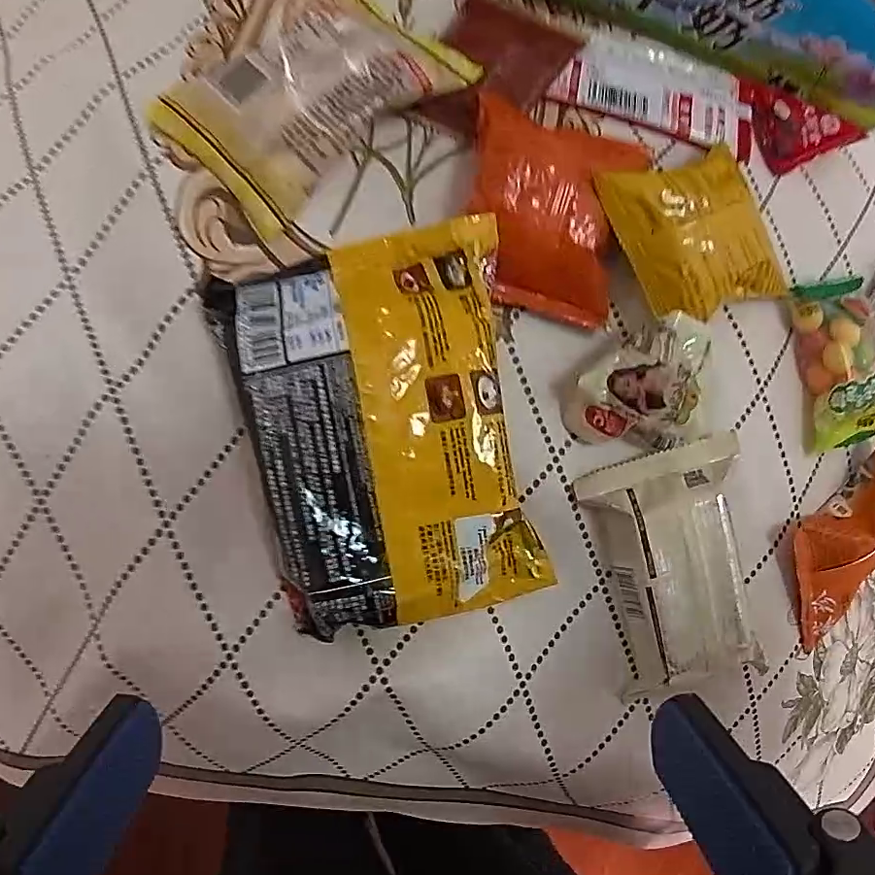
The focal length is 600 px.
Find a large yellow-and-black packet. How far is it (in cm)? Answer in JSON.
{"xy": [364, 353], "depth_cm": 21.7}
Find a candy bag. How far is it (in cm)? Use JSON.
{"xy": [532, 173], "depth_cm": 21.7}
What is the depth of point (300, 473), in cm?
22.0
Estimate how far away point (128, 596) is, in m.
0.237
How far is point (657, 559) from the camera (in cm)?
24.1
